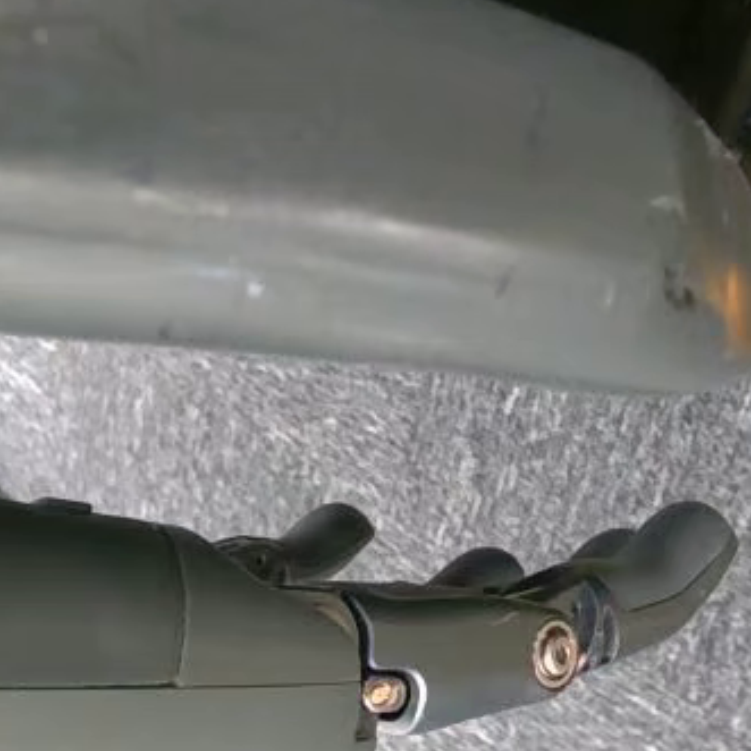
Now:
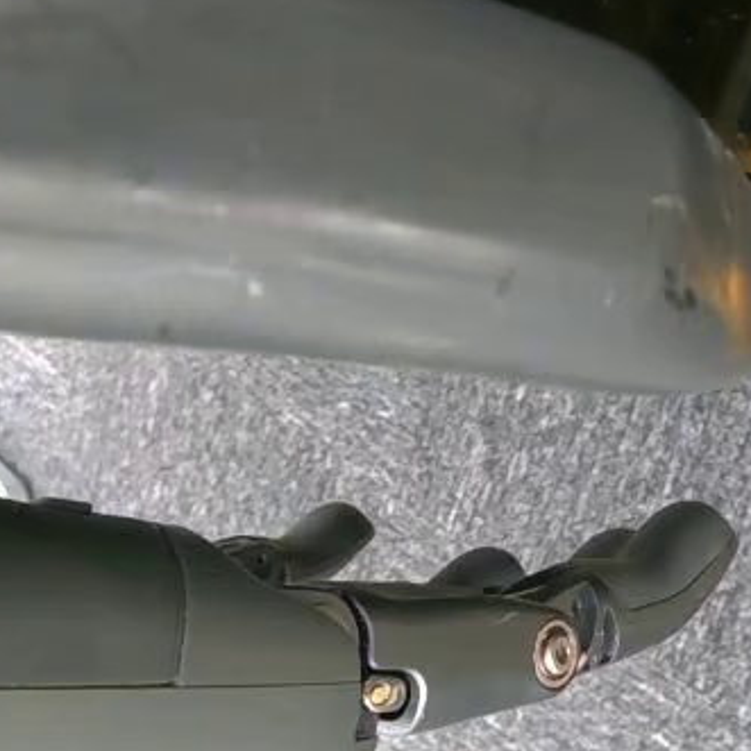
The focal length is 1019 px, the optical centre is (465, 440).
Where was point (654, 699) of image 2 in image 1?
[647, 712]
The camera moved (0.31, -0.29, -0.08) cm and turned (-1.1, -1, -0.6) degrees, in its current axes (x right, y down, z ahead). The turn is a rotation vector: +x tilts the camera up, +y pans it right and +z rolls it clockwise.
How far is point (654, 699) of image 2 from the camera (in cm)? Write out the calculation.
Same point in image 1: (647, 712)
Lens distortion: small
Corrected for the turn = (647, 712) rotated by (1.1, 1, 0.6) degrees = (662, 694)
Disparity in x = 662 - 654 = 8 px, too small to triangulate
Estimated depth ≈ 46.2 cm
